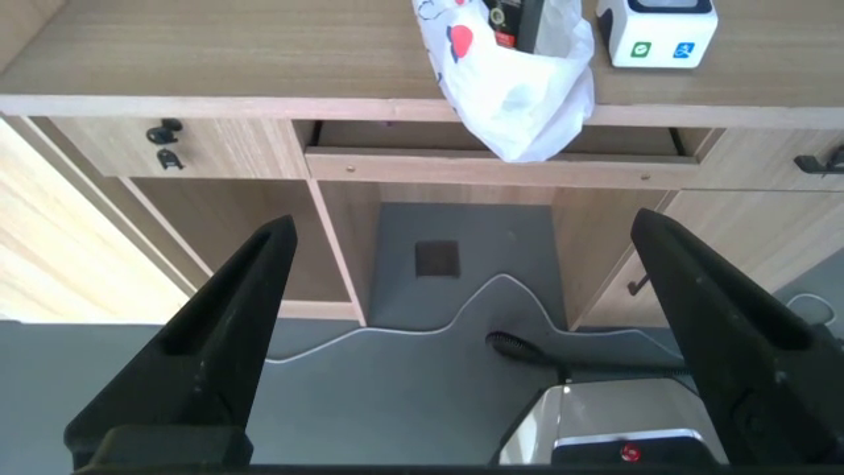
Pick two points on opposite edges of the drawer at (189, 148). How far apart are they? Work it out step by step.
Physical size ≈ 28.9 cm
Opposite edges: (76, 147), (299, 149)
Size in pixels = √((299 − 76)² + (149 − 147)²) = 223 px
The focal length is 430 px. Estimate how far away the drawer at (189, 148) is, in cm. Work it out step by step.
Depth = focal length × physical size / size in pixels = 430 × 28.9 / 223 = 55.7 cm
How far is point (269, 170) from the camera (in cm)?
58.5
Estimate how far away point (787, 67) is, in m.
0.478
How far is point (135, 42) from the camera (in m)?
0.526
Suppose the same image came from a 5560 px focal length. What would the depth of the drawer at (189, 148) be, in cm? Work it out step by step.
Depth = focal length × physical size / size in pixels = 5560 × 28.9 / 223 = 720.6 cm
